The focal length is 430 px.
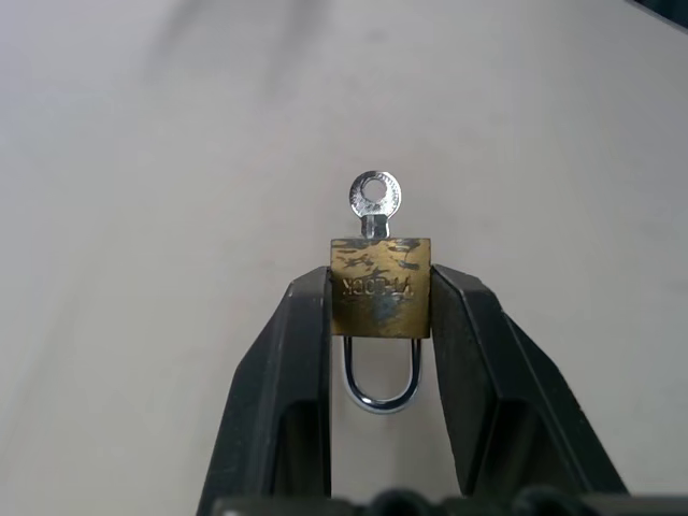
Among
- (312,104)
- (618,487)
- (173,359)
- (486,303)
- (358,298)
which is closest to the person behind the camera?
(618,487)

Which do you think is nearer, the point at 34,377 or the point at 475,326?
the point at 475,326

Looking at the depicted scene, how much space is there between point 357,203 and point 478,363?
5.3cm

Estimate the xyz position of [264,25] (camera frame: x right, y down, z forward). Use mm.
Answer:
(-43, -128, 227)

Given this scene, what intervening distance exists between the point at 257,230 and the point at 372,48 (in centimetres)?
11.1

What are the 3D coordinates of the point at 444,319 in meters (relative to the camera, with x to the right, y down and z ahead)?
(0.021, 0.012, 0.088)

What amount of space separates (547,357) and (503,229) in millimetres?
77

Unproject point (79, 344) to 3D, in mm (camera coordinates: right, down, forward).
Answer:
(-89, 28, 141)

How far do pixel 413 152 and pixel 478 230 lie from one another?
0.154ft

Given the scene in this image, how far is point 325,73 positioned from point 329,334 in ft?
0.524

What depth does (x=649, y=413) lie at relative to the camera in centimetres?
10.7

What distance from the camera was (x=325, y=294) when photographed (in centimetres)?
8.5

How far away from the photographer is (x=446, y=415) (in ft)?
0.273

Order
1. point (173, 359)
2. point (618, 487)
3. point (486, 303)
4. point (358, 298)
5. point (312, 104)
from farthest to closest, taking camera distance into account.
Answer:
point (312, 104)
point (173, 359)
point (358, 298)
point (486, 303)
point (618, 487)

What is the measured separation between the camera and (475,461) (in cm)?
7.0

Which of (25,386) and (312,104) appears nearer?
(25,386)

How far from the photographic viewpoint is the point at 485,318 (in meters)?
0.074

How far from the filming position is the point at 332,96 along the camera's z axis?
189mm

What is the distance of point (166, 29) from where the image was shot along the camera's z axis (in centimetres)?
23.9

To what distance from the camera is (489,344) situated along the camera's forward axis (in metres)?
0.069

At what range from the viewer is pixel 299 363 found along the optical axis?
67 millimetres

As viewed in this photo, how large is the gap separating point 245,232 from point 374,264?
0.072m

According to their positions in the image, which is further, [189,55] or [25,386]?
[189,55]
